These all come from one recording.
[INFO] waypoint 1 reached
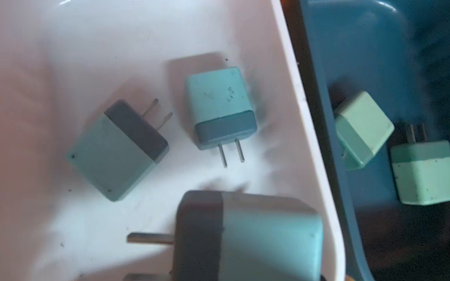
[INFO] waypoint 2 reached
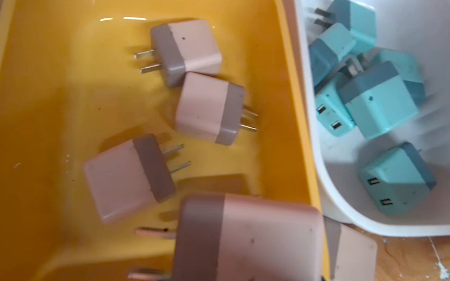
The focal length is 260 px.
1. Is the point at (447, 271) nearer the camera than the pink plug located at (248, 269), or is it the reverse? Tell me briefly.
the pink plug located at (248, 269)
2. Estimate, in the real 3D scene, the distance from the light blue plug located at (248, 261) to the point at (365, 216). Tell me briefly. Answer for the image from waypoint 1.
About 17.3 centimeters, straight-line.
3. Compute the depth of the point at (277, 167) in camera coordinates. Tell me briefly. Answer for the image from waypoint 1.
Somewhere near 17.8 centimeters.
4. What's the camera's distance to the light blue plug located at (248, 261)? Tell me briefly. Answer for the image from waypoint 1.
7.5 centimeters or so.
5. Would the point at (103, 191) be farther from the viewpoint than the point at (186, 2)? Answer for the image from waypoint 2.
No
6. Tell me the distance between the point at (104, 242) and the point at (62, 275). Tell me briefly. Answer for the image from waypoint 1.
Looks like 2.6 centimeters.
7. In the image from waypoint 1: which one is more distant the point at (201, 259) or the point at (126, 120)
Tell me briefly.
The point at (126, 120), by depth.
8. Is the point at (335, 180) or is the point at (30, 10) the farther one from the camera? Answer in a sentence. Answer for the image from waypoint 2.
The point at (335, 180) is more distant.
